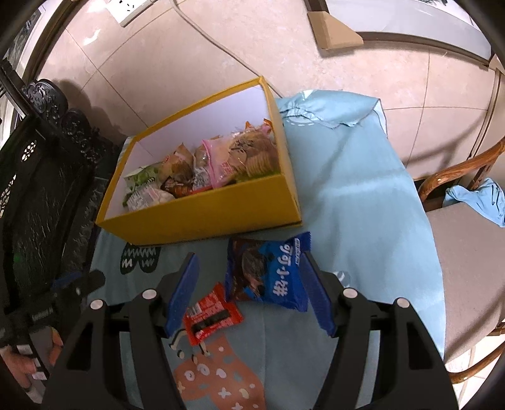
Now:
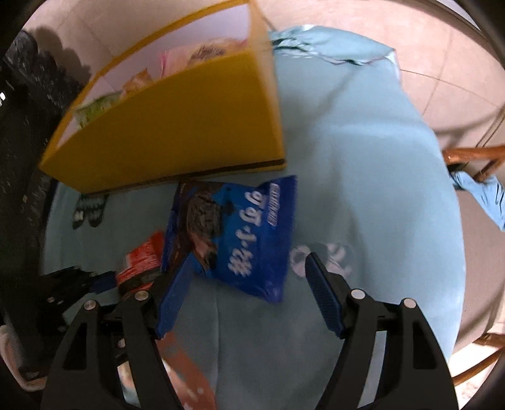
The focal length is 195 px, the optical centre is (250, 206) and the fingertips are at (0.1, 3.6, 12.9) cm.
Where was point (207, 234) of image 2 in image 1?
[256, 274]
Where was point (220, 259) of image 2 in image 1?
[267, 288]
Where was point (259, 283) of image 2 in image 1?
[293, 299]
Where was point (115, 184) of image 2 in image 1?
[169, 240]
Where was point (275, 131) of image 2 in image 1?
[295, 205]
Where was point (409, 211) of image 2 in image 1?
[391, 243]
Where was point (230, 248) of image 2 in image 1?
[273, 280]
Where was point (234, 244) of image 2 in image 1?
[275, 278]
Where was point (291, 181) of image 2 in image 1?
[307, 235]
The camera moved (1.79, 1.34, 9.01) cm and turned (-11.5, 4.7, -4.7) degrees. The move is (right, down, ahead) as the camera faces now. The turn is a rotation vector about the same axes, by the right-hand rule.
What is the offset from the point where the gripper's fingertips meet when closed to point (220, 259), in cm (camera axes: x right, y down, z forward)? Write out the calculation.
In image 1: (267, 288)
Lens distortion: small
Without the rotation = (267, 288) rotated by (11.5, -4.7, 4.7) degrees = (246, 245)
Parallax in x = 246 - 220 = 26 px
Pixels from centre = 246 - 250 = -4 px
Depth = (focal length * move right - pixels from centre * move ahead) / parallax = (195 * 1.79 - (-4) * 9.01) / 26 = (349.05 - (-36.04)) / 26 = 385.09 / 26 = 14.8 cm
Right of the camera = (x - centre x) * depth / focal length = (220 - 250) * 14.8 / 195 = -2.3 cm
Down from the camera = (y - centre y) * depth / focal length = (259 - 206) * 14.8 / 195 = 4.0 cm
From the fingertips = (right, down, depth) - fingertips = (-2.3, 4.0, 14.8) - (0.1, 3.6, 12.9) = (-2.4, 0.4, 1.9) cm
Between the fingers? no
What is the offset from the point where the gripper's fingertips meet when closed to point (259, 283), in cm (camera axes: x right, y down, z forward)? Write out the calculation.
In image 1: (293, 299)
Lens distortion: too large to triangulate
Depth: about 12.4 cm
Right of the camera: about 0.6 cm
Down from the camera: about 5.1 cm
From the fingertips = (right, down, depth) - fingertips = (0.6, 5.1, 12.4) - (0.1, 3.6, 12.9) = (0.5, 1.5, -0.5) cm
Between the fingers? maybe
